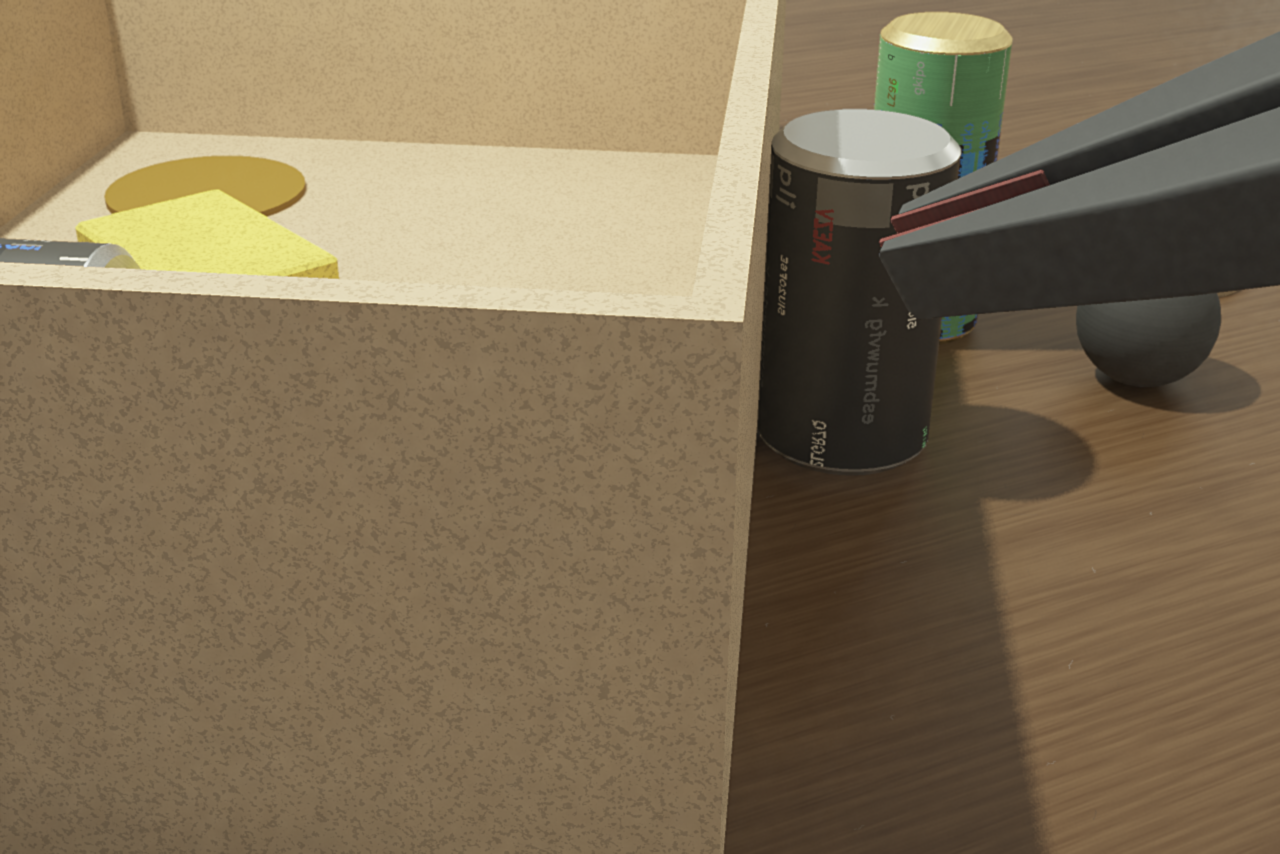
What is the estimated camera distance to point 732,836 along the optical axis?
0.400 meters

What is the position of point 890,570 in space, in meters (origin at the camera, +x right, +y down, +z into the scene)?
(0.084, 0.048, 0.510)

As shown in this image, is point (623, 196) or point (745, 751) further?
point (623, 196)

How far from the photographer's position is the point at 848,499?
1.804 feet

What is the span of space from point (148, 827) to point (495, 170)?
0.549 metres

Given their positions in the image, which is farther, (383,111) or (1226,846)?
(383,111)

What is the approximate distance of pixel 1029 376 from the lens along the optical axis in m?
0.638

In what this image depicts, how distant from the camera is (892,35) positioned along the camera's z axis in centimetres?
61.2

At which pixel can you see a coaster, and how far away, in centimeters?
[208,173], 83.2 centimeters

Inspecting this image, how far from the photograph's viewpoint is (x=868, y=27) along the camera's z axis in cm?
115.2

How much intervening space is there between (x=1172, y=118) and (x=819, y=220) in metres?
0.258

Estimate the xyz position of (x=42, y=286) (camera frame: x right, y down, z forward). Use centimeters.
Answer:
(-11.5, -2.7, 29.1)

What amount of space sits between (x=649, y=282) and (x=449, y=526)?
1.372ft

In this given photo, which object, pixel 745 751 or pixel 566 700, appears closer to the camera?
pixel 566 700

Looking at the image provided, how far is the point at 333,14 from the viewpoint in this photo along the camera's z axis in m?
0.861

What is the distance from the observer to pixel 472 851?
1.151 feet

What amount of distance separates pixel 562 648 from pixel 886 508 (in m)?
0.249

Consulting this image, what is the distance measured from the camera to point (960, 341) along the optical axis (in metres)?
0.667
